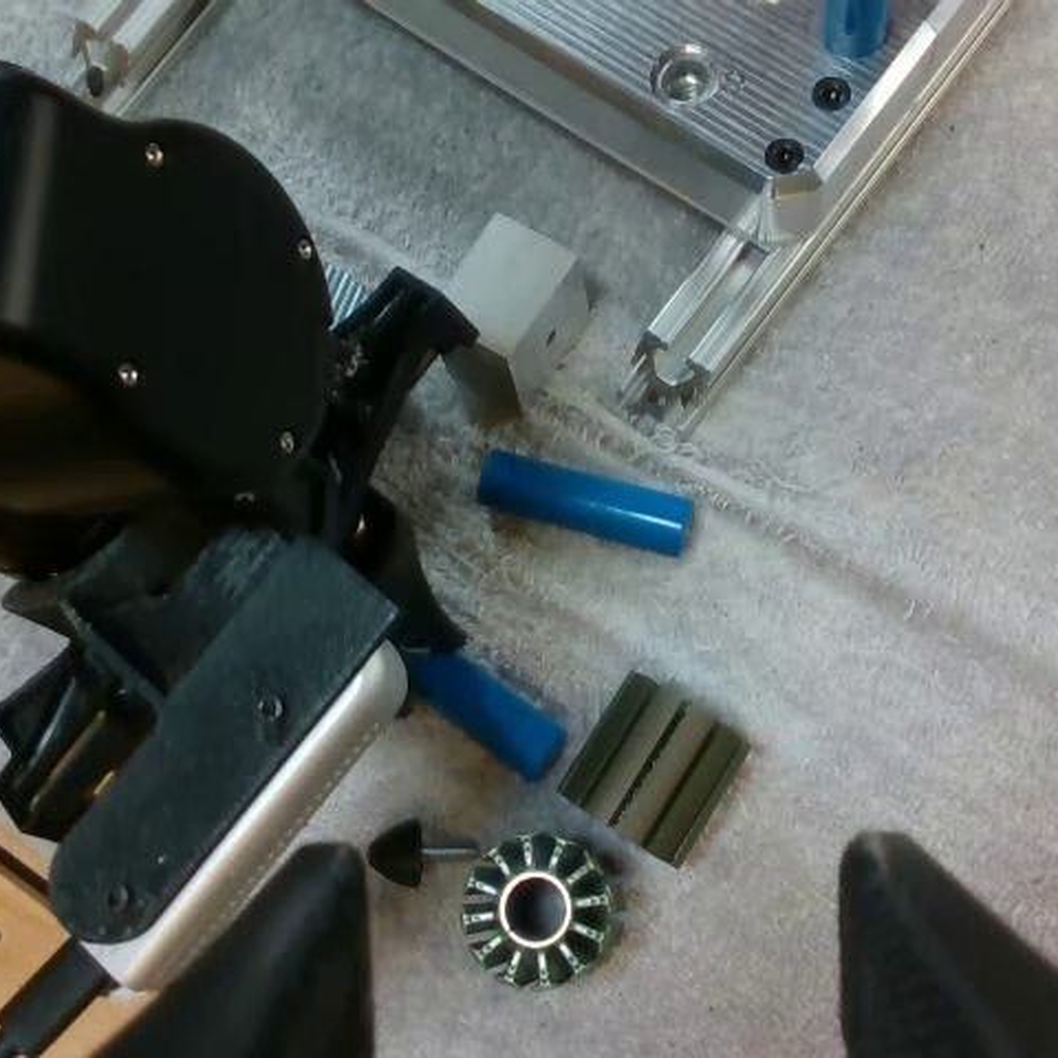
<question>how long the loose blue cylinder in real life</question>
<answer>66 millimeters.</answer>
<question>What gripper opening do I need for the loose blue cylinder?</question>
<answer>19 millimeters.</answer>
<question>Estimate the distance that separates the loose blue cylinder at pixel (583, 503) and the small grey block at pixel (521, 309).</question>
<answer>60 millimeters.</answer>
